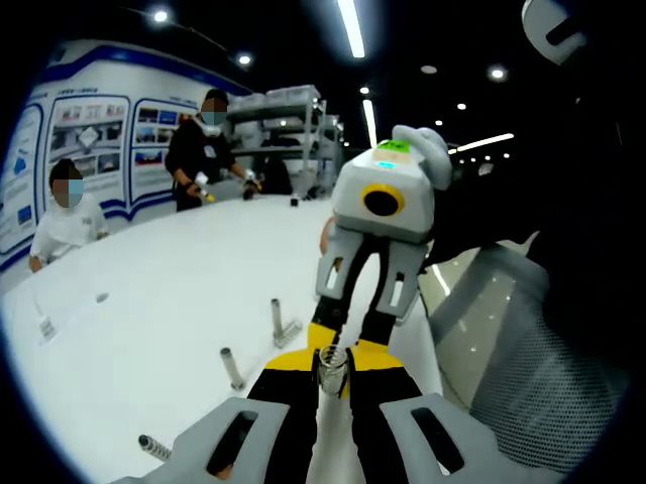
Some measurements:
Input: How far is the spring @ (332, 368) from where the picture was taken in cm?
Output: About 11 cm from the camera.
